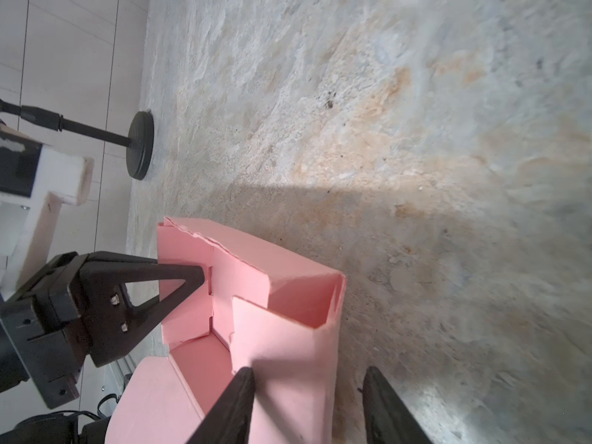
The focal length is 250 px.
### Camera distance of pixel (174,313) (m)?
0.210

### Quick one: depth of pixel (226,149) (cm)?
26.4

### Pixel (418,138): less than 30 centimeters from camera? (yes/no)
Yes.

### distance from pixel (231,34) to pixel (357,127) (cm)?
21.0

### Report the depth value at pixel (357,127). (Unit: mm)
150

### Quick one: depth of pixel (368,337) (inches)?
5.1

